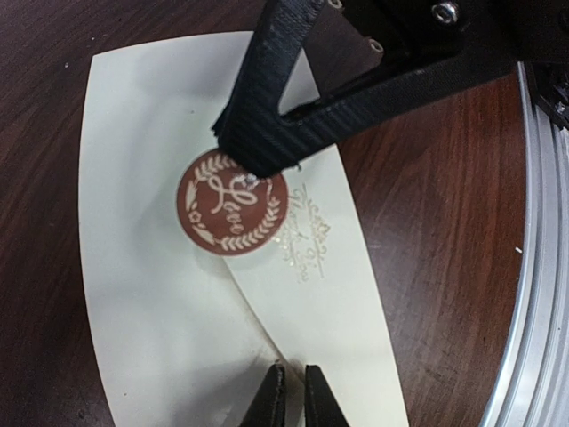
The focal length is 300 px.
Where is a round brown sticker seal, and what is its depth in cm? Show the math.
Location: (231, 203)
Opposite edges: (179, 187), (280, 226)
Span in the image = √((280 - 179)² + (226 - 187)²) = 108 px
True span ≈ 2.8 cm
Distance = focal length × true span / span in the image = 300 × 2.8 / 108 = 7.8 cm
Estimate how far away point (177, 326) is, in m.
0.094
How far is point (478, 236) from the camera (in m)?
0.136
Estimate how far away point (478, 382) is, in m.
0.113
